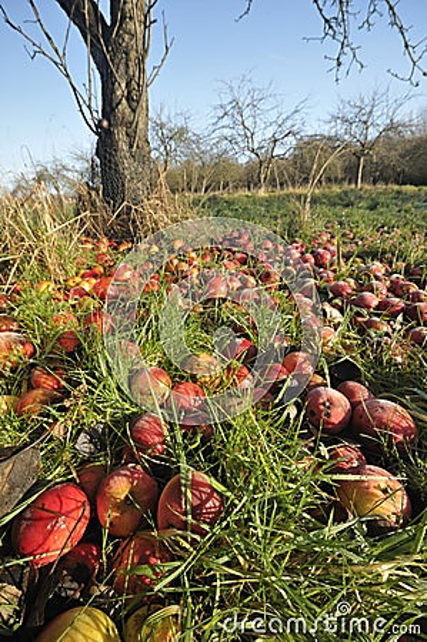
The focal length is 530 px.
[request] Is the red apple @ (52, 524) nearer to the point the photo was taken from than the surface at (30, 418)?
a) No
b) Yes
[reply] b)
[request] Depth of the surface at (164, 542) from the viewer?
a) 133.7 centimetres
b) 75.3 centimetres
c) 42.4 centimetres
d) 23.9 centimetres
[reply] c)
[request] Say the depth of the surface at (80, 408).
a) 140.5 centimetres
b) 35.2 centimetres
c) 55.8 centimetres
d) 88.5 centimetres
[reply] c)
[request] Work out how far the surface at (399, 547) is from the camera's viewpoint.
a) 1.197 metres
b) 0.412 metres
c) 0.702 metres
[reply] b)
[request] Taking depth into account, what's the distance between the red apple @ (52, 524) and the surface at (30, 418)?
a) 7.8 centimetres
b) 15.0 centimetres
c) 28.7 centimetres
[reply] b)
